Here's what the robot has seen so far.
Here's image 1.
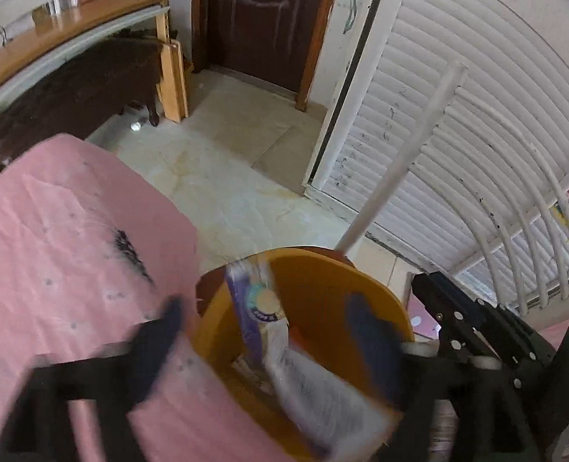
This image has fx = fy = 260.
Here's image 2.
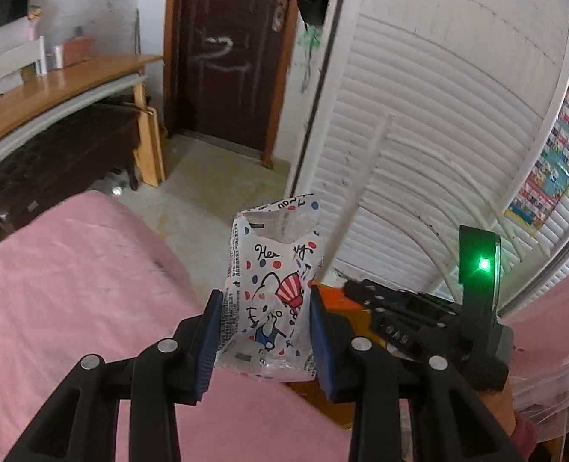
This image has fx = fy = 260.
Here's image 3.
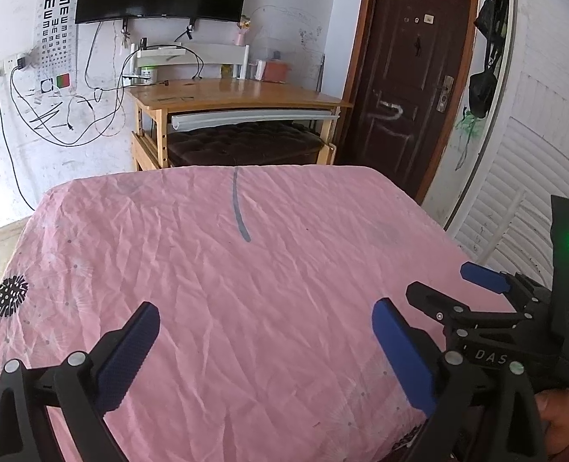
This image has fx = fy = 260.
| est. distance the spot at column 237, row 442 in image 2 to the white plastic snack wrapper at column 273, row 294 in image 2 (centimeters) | 11.8 |
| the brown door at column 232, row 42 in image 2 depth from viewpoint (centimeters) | 128.7 |
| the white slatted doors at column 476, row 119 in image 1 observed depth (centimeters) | 24.8 |
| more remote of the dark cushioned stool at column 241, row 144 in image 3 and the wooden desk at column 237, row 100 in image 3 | dark cushioned stool |
